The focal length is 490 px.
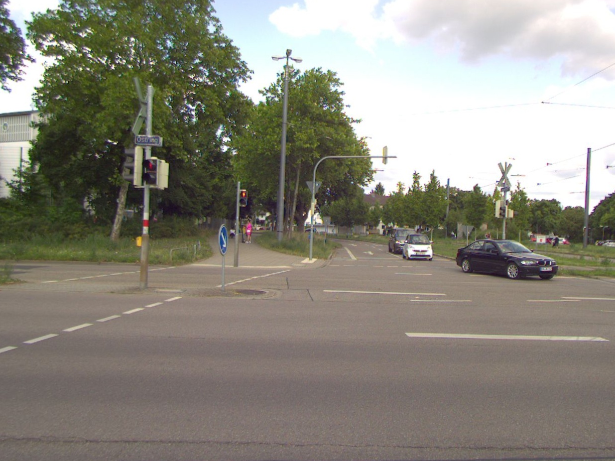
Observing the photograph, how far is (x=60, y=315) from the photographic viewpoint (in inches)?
292

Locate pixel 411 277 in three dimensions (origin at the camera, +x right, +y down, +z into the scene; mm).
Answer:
(3265, 1404, 15296)

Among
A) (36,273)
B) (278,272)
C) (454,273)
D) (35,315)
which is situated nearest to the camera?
(35,315)

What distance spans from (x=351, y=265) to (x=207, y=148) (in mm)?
28372

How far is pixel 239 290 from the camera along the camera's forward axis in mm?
10640

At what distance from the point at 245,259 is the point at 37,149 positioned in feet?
57.4

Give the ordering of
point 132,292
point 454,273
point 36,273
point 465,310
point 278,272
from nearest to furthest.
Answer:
1. point 465,310
2. point 132,292
3. point 36,273
4. point 278,272
5. point 454,273

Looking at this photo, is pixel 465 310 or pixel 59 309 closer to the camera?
pixel 59 309

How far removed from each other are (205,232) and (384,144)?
1840 cm

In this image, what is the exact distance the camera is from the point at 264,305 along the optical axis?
8.72 metres

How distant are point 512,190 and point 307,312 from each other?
145 ft

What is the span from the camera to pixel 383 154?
2542cm

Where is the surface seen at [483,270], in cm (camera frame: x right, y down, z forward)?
(701, 153, 1942)

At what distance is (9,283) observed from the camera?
33.9 ft

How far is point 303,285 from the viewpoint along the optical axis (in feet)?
38.5

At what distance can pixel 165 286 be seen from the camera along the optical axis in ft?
35.5

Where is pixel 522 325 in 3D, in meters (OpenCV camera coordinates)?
(3.40, 1.45, 7.71)

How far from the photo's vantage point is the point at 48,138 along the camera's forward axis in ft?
99.7

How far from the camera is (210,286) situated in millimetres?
11044

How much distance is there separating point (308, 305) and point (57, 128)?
2589cm

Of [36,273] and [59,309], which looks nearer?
[59,309]

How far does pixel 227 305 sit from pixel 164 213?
2855cm

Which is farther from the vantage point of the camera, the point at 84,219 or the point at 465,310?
the point at 84,219
